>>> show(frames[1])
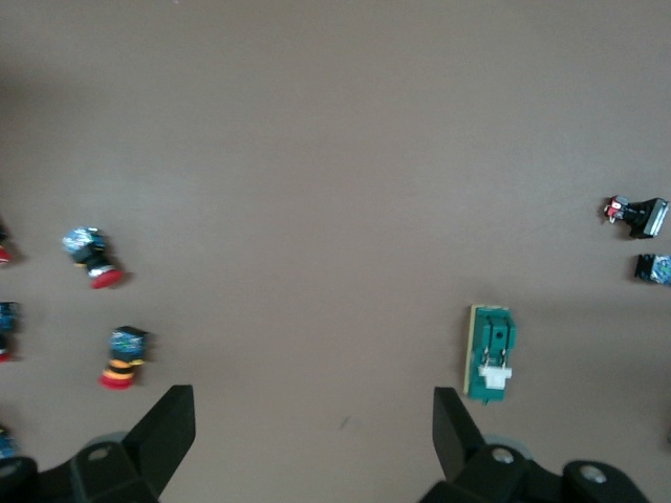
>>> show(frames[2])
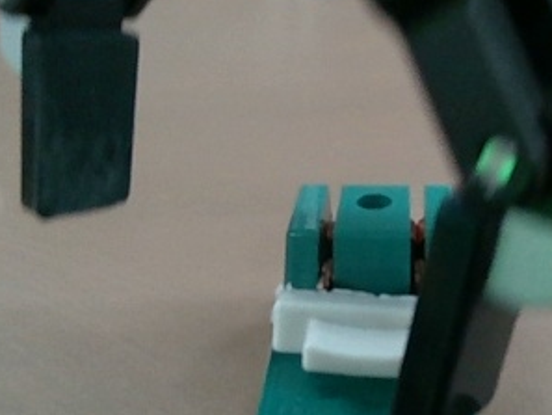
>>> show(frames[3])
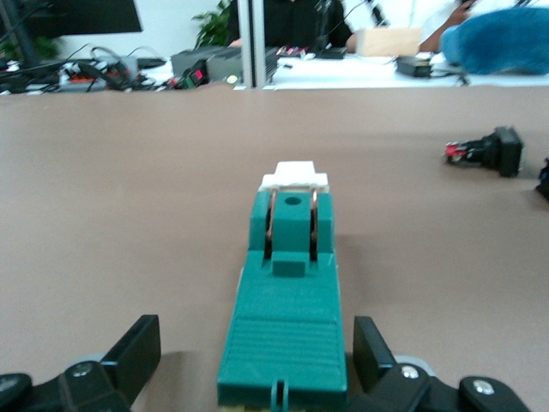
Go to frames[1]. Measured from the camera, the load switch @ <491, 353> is 51.3 centimetres away.
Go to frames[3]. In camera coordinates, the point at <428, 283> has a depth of 18.8 centimetres.
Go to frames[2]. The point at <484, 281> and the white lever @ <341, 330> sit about 4.3 centimetres from each other.
